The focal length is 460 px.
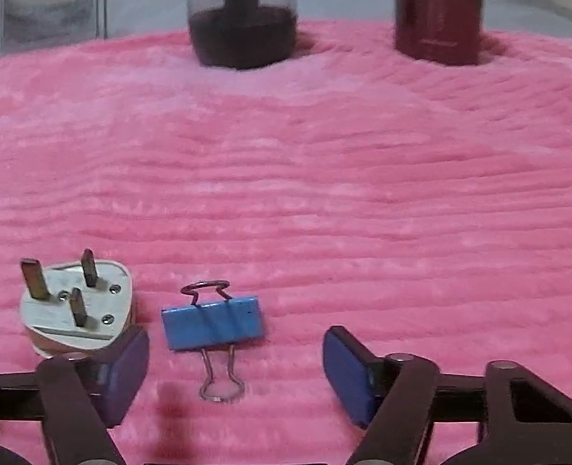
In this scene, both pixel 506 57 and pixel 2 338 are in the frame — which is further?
pixel 506 57

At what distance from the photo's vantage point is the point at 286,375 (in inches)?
7.16

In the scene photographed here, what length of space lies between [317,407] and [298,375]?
1.7cm

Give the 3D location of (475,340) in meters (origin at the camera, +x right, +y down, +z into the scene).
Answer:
(0.084, 0.047, 0.194)

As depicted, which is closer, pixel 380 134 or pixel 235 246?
pixel 235 246

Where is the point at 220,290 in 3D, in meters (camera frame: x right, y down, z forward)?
(-0.030, 0.027, 0.213)

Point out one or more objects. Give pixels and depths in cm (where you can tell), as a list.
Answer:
- blue binder clip (214, 323): 19.1 cm
- white plug (76, 307): 17.6 cm
- pink blanket (363, 196): 27.9 cm
- glass jar (241, 0)

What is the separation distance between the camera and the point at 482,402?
0.081 metres

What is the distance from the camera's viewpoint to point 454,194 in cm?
28.1

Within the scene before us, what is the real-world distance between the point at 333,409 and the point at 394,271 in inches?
3.32

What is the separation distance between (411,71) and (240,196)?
279mm

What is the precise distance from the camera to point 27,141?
0.347m

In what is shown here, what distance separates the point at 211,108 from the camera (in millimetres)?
366

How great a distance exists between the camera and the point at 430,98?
399 millimetres

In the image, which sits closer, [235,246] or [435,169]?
[235,246]

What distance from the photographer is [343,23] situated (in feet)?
2.051

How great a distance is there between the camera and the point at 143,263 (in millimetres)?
230

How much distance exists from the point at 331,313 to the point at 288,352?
1.14 inches
